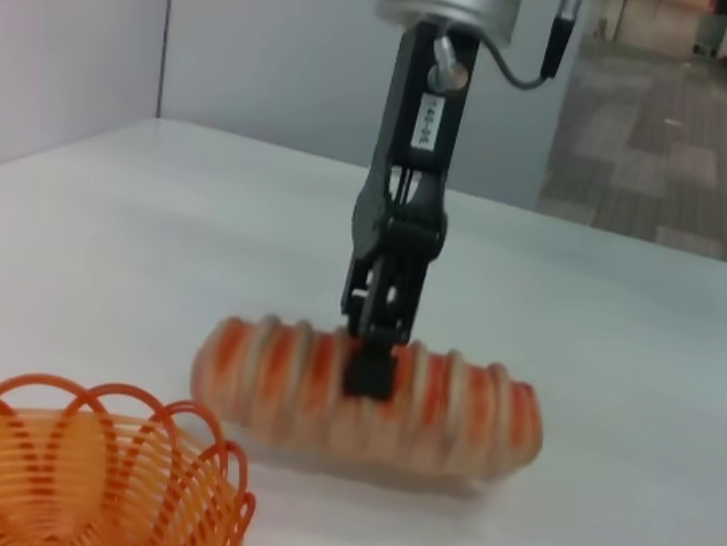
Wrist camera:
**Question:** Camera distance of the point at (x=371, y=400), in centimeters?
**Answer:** 41.5 cm

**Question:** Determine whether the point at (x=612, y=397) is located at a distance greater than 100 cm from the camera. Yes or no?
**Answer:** No

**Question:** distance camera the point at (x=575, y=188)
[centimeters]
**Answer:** 310.4 cm

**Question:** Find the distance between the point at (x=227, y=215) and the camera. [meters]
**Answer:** 0.712 m

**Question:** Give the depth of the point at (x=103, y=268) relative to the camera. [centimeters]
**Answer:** 59.2 cm

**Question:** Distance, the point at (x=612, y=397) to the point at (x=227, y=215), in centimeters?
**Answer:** 30.7 cm

